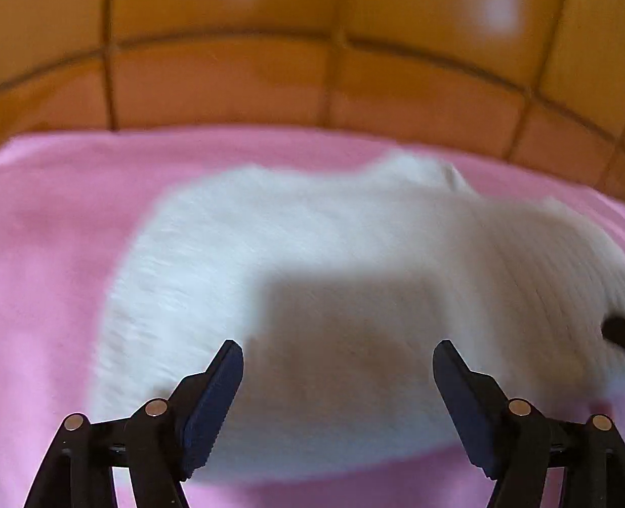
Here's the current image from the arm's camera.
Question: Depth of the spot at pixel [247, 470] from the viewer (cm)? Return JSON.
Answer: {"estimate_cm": 12}

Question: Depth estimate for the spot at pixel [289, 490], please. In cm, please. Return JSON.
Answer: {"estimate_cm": 12}

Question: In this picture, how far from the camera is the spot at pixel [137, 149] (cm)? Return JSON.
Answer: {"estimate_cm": 39}

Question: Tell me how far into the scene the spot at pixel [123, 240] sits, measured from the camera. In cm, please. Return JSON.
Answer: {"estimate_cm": 24}

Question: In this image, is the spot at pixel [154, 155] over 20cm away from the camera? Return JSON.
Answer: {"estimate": true}

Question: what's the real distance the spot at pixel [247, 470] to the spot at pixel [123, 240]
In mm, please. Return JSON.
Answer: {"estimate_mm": 212}

